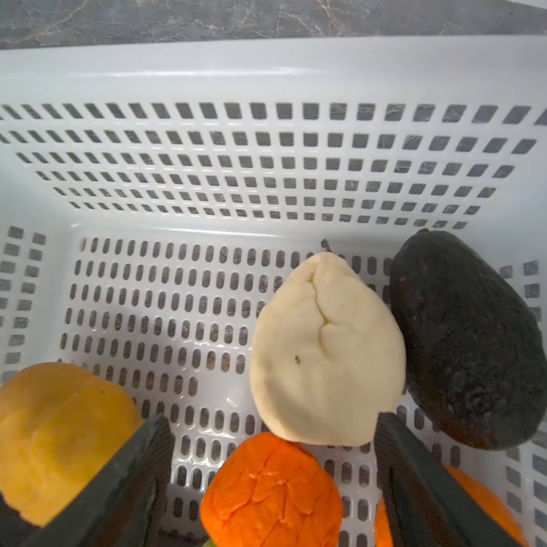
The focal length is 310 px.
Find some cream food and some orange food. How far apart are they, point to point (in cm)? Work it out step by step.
Cream food: pixel (326, 350), depth ≈ 12.2 cm
Orange food: pixel (271, 492), depth ≈ 13.0 cm
Gap in the image plane ≈ 6.3 cm
Depth gap = 13.0 - 12.2 = 0.8 cm
Distance = √(gap in the image plane² + depth gap²) = √(6.3² + 0.8²) = 6.4 cm
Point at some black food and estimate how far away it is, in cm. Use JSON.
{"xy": [467, 341], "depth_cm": 12.6}
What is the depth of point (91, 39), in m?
0.260
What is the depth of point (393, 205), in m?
0.164
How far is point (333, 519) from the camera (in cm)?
13.2
